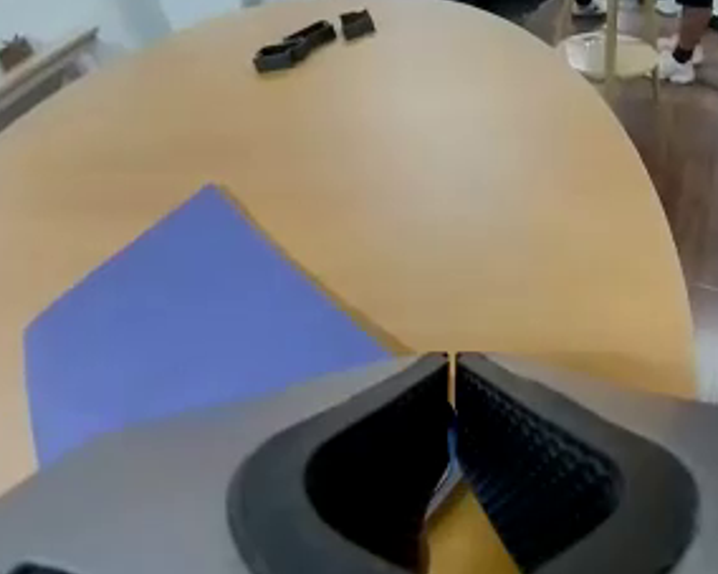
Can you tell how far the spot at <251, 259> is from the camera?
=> 0.193 m
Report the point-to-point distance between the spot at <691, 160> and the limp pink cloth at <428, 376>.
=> not in view
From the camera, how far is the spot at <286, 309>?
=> 0.170 m
